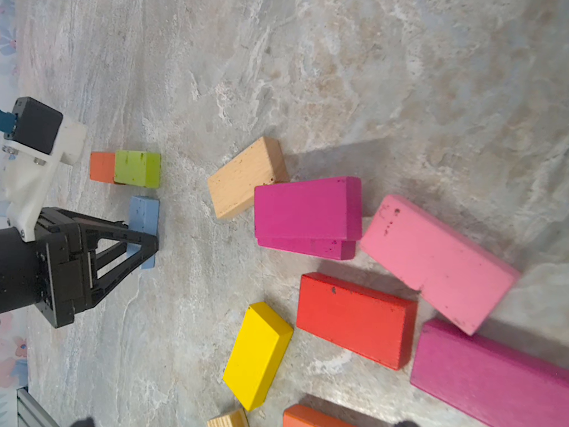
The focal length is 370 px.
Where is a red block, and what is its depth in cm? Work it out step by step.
Location: (364, 320)
Edge pixels: (346, 348), (364, 287)
Size in the image = √((364 − 346)² + (348 − 287)²) = 64 px
Real size ≈ 3.2 cm
Distance = focal length × real size ÷ size in the image = 370 × 3.2 ÷ 64 = 18.5 cm
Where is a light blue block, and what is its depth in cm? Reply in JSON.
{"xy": [142, 206], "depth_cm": 34.0}
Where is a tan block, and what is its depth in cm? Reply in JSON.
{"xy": [257, 166], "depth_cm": 23.9}
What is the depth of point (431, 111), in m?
0.178
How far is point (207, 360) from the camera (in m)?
0.303
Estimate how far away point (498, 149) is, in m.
0.159
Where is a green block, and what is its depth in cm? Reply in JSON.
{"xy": [138, 166], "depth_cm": 34.2}
